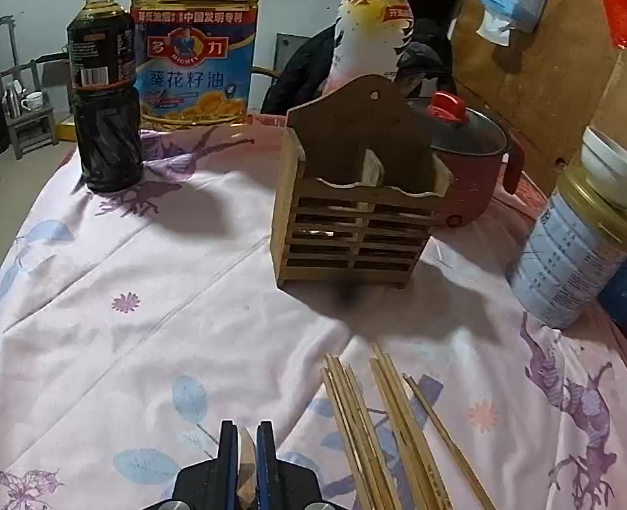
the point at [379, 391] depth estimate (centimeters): 32.8
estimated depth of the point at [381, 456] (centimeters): 28.0
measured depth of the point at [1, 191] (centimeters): 153.4
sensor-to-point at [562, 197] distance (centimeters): 40.5
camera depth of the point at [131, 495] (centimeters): 21.4
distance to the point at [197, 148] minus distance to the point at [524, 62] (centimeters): -31.1
